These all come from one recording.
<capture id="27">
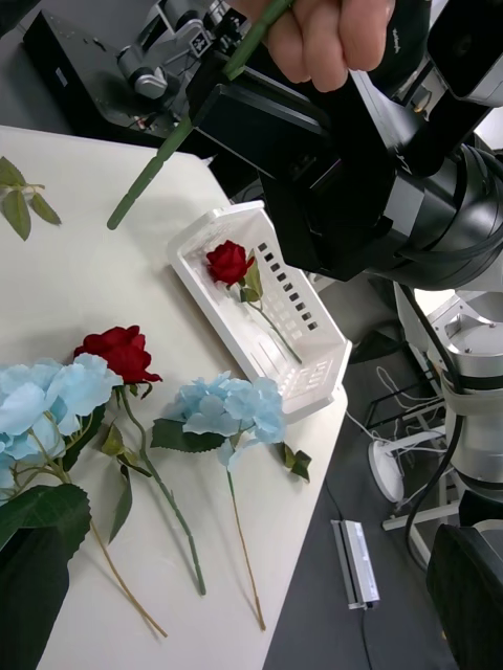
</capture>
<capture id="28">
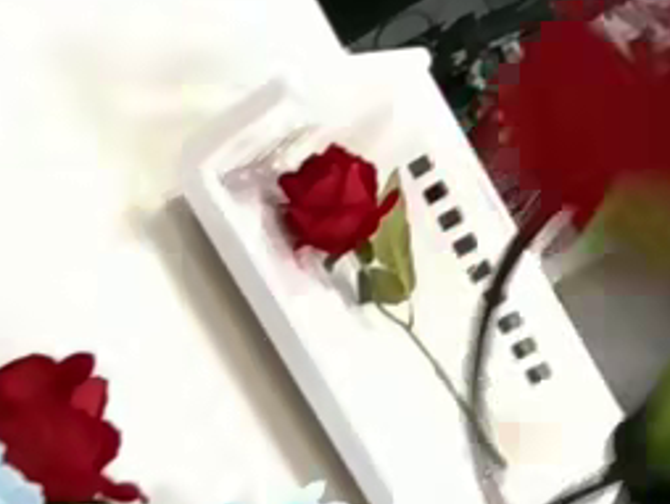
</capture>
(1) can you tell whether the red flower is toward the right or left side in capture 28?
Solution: left
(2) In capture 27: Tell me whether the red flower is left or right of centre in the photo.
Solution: left
